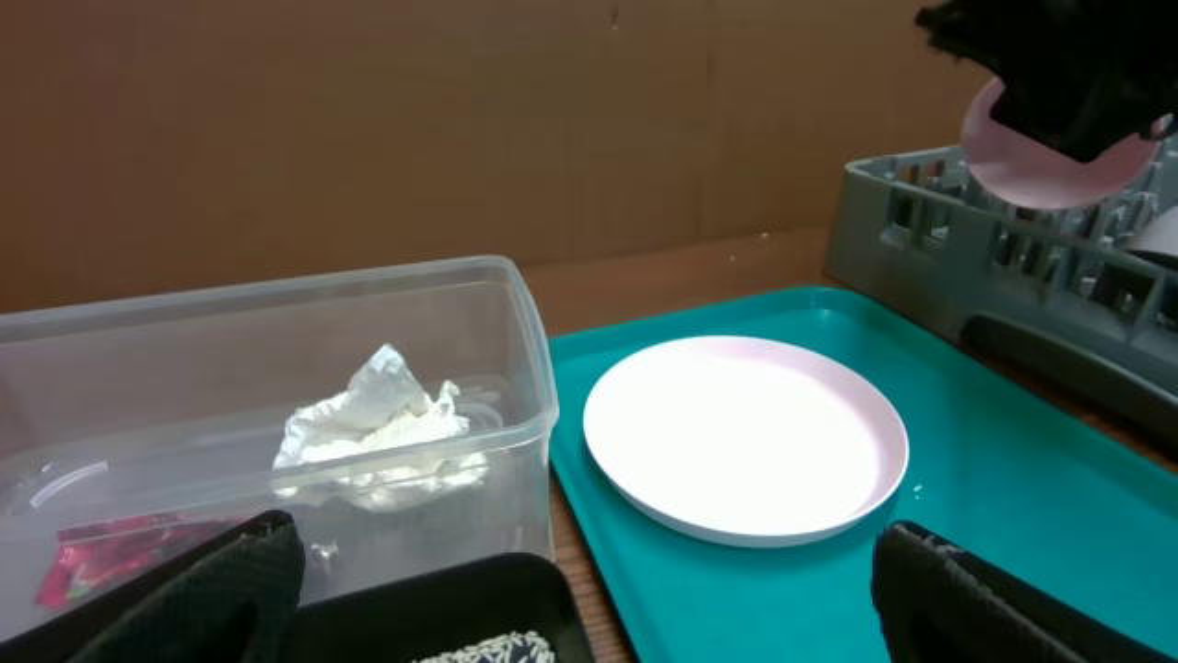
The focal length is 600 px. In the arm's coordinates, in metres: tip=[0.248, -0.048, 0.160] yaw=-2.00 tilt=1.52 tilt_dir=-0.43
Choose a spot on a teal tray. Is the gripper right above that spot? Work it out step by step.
Teal tray: pixel (1024, 487)
Where the gripper would land: below the image
Gap right in the image: about 0.234 m
Gap up in the image: about 0.179 m
Image right, in the arm's axes = (cos(yaw), sin(yaw)) = (cos(-2.00), sin(-2.00)) = (-0.416, -0.909)
Image up, in the arm's axes = (-sin(yaw), cos(yaw)) = (0.909, -0.416)
Move = gap right * image right + gap up * image up = 0.234 * (-0.416, -0.909) + 0.179 * (0.909, -0.416) = (0.065, -0.287) m
Target = tip + move = (0.248, -0.048) + (0.065, -0.287) = (0.313, -0.335) m
Distance to move = sqrt(0.065^2 + (-0.287)^2) = 0.294 m
Lined up (within 0.02 m)? 0.294 >= 0.02, so no
